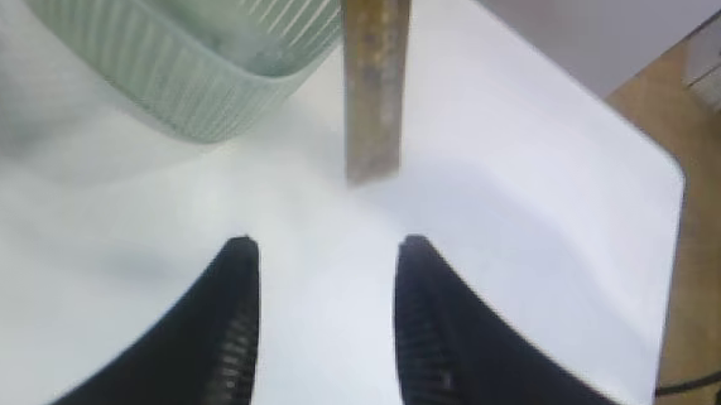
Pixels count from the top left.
What forward distance along the gripper's axis separates the fingertips from the basket at (153, 48), in millimeters? Return JSON.
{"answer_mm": 239}

How far to the side of the end effector does the basket at (153, 48) lie, in millimeters? Return JSON. Use signs: + is left.
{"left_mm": 96}

